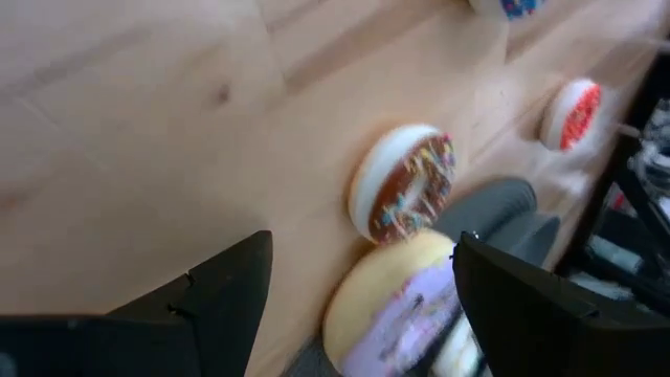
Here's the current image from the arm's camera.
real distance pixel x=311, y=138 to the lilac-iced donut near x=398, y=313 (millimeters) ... 76
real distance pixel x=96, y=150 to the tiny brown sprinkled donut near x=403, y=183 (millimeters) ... 85
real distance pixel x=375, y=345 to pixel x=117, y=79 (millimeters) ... 120
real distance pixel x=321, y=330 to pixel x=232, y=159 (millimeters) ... 104
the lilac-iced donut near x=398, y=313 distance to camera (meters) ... 0.131
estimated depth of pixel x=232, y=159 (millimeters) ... 88
